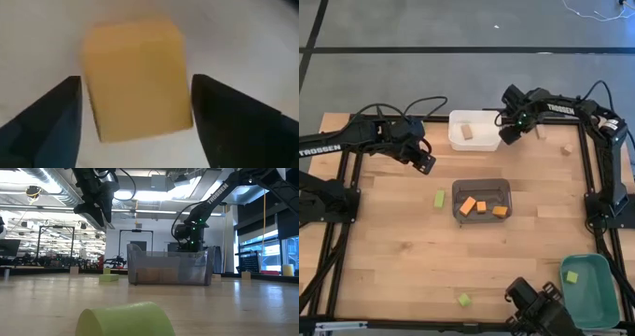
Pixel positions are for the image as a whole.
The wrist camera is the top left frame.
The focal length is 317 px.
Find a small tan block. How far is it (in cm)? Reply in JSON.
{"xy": [137, 77], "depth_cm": 9.8}
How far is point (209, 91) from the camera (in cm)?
9.3
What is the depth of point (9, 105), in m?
0.124
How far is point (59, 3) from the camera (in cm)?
11.5
